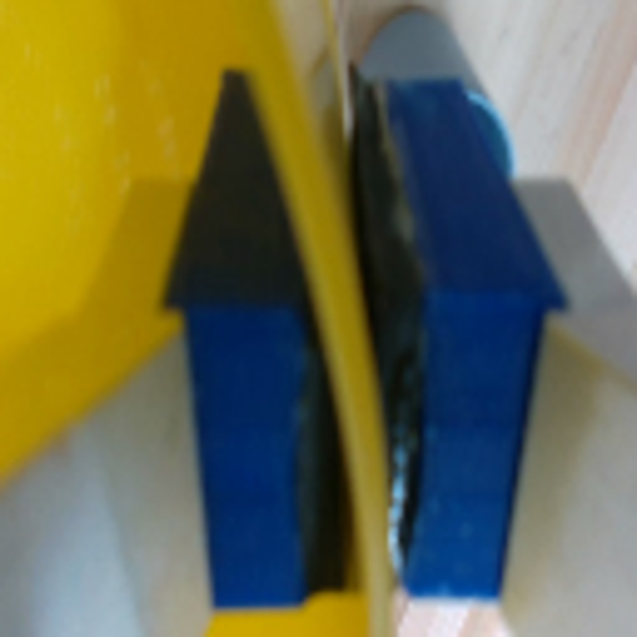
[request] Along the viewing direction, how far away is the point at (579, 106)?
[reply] About 40.7 cm.
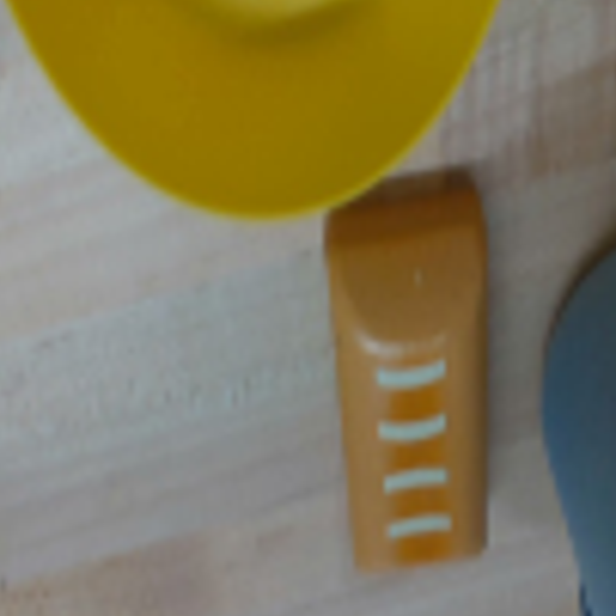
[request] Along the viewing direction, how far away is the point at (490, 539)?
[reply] About 26.4 cm.
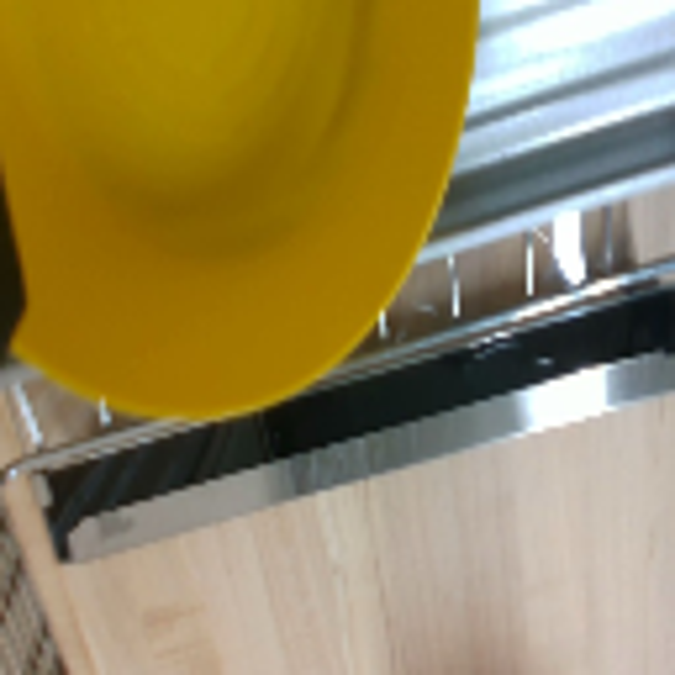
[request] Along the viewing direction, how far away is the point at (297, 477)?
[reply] About 26.5 cm.
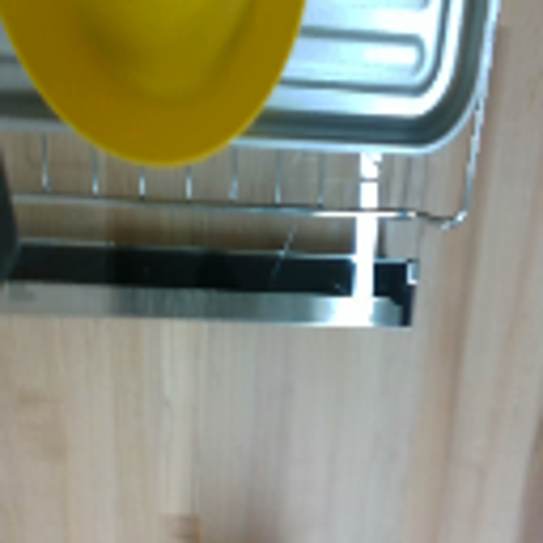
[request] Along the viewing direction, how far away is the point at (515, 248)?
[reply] About 38.5 cm.
